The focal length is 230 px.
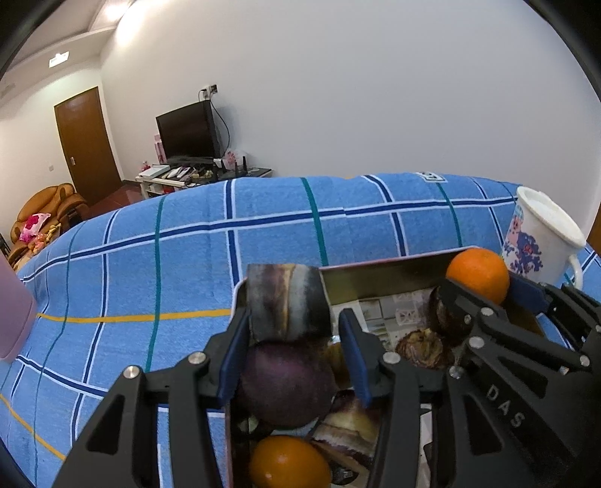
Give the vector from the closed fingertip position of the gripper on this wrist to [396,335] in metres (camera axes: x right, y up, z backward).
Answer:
(0.075, -0.022, -0.019)

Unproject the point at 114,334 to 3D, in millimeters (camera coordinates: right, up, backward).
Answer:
(-171, -73, -159)

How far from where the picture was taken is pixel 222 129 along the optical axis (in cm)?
143.8

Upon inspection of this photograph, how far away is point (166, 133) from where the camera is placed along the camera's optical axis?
1.556 m

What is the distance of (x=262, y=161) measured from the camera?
1.440 meters

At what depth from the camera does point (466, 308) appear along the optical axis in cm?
9.4

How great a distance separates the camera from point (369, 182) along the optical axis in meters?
0.222

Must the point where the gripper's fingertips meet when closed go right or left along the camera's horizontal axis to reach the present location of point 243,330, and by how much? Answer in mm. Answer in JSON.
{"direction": "left", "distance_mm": 22}

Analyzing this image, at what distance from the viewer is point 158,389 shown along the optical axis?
6.1 centimetres

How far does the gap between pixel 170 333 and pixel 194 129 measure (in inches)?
67.10

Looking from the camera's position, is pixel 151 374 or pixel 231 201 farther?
pixel 231 201

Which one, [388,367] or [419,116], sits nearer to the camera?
[388,367]

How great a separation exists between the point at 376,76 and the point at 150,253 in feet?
3.749

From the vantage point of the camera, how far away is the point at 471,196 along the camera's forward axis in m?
0.212

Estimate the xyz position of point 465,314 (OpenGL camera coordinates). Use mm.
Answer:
(90, -30, -93)

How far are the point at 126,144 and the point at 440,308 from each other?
386.8 centimetres

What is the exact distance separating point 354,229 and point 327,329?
0.125 meters

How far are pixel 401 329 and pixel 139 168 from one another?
3559 mm

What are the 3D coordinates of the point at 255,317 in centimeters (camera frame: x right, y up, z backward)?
(-1.7, -2.6, -9.6)

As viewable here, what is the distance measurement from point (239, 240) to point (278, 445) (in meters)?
0.164

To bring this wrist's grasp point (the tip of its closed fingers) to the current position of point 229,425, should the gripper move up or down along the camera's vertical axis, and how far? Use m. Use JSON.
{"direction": "down", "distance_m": 0.037}

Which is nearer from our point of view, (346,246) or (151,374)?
(151,374)

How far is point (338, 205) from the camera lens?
20.8 centimetres

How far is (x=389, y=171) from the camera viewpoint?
41.01 inches

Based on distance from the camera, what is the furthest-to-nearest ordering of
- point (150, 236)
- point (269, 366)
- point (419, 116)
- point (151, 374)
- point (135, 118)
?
point (135, 118) > point (419, 116) > point (150, 236) > point (269, 366) > point (151, 374)

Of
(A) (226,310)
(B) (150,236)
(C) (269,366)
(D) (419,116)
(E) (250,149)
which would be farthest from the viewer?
(E) (250,149)

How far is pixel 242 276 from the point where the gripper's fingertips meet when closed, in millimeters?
80
